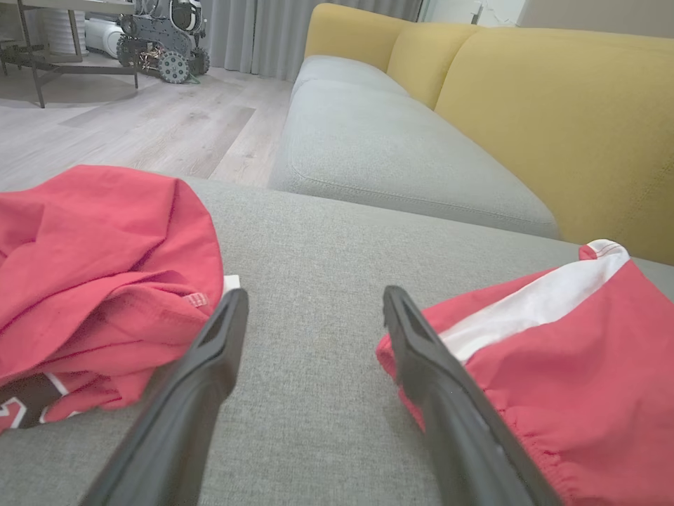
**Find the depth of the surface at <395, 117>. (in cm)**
Approx. 97.9 centimetres.

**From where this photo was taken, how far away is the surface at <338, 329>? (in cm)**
Approx. 24.1 centimetres.

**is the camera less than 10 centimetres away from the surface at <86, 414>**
No.

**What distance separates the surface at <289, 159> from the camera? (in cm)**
Approx. 66.2 centimetres.

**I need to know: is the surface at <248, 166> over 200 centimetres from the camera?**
No.

